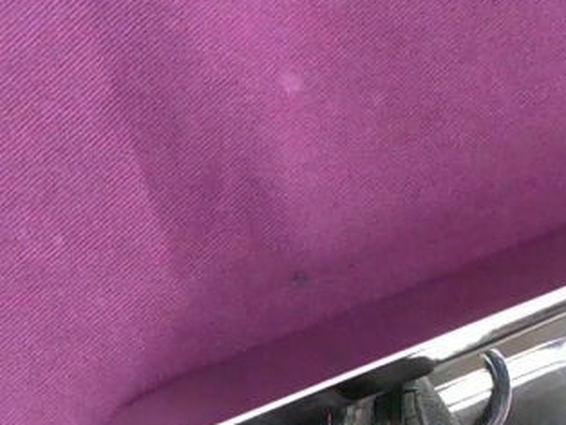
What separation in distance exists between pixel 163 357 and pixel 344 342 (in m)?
0.037

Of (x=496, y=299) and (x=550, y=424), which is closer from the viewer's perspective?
(x=496, y=299)

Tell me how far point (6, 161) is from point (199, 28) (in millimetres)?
41

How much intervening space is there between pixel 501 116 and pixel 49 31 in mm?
83

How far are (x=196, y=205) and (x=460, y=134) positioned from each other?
0.172 feet

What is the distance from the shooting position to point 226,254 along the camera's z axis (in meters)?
0.139

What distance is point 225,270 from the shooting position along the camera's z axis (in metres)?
0.139

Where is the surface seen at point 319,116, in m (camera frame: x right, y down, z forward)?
(0.007, -0.018, 0.135)

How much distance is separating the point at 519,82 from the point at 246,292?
0.067m

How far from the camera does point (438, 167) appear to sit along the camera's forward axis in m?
0.139

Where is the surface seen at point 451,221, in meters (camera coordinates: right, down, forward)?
(0.034, 0.002, 0.140)

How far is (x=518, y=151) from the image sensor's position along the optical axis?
13.9 cm

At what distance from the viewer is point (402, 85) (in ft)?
0.445

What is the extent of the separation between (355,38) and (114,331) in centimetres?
7.2

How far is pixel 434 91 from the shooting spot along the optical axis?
0.136 meters

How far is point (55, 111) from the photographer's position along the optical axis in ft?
0.436

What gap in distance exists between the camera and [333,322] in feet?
0.461

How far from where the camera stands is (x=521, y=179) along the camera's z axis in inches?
5.50

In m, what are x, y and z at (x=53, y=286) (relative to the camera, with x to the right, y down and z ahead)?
(-0.042, 0.014, 0.138)
